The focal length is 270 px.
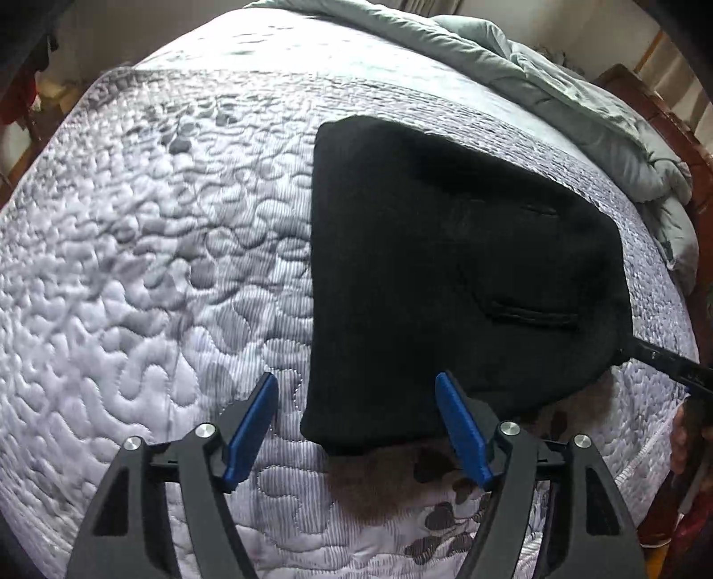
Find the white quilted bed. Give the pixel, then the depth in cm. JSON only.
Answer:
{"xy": [133, 267], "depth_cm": 13.2}

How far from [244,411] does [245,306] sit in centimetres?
7.1

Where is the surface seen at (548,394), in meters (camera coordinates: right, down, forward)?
(0.112, 0.053, 0.124)

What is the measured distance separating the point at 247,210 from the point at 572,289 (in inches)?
9.39

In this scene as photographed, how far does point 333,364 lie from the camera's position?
0.109 metres

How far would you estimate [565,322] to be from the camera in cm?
14.9

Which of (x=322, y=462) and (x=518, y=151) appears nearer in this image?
(x=322, y=462)

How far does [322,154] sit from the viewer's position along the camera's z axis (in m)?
0.160

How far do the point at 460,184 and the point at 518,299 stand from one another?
0.087m

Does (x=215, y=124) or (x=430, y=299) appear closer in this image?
(x=430, y=299)

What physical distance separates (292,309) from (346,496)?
4.11 inches

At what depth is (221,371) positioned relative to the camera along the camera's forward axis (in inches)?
4.89

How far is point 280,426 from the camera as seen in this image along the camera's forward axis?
0.394 feet

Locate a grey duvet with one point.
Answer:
(557, 89)

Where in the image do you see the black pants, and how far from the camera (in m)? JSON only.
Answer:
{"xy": [446, 275], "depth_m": 0.142}

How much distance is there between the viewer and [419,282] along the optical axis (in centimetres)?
13.4

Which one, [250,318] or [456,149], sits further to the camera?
[456,149]

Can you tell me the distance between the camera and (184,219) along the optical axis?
0.152m

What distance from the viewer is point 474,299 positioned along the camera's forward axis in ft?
0.470

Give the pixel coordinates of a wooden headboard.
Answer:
(668, 124)

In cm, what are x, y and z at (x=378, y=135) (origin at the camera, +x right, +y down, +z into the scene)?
(1.5, -11.1, 15.7)
